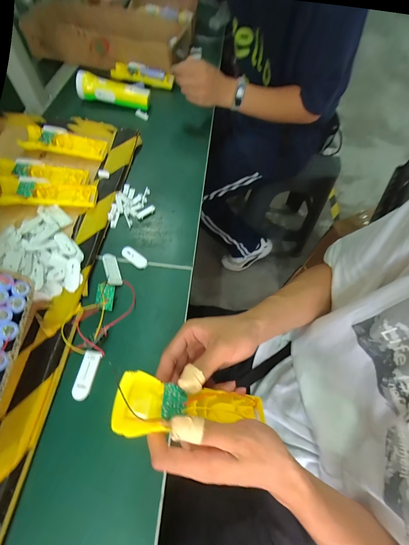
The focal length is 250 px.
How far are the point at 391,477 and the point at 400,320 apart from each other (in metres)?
0.16

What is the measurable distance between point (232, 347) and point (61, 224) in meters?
0.35

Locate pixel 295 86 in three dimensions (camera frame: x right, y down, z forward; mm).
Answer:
(218, -446, 592)

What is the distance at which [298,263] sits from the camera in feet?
4.33

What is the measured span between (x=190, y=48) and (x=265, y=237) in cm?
75.5

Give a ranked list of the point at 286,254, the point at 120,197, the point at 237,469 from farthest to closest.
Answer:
the point at 286,254
the point at 120,197
the point at 237,469

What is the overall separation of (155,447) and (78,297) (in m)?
0.23

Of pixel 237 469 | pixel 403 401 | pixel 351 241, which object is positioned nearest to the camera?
pixel 237 469

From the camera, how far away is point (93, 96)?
589mm

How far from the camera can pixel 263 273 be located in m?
1.24

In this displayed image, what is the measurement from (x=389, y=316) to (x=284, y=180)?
82.7 cm

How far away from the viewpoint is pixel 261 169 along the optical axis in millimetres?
918

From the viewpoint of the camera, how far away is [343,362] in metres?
0.35

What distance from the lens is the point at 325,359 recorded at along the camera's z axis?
37.8 centimetres

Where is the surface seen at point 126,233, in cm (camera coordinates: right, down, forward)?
(-13.6, -6.9, 43.3)

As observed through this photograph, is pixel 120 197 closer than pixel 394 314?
No

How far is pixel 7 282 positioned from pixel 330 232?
84.9cm

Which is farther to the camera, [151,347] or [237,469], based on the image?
[151,347]

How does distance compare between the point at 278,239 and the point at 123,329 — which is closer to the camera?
the point at 123,329

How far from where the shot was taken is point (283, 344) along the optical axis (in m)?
0.49

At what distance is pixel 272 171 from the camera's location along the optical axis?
91.9 cm

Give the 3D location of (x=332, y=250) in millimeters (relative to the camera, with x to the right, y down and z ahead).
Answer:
(226, -38, 435)

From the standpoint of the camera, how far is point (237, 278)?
1196 millimetres
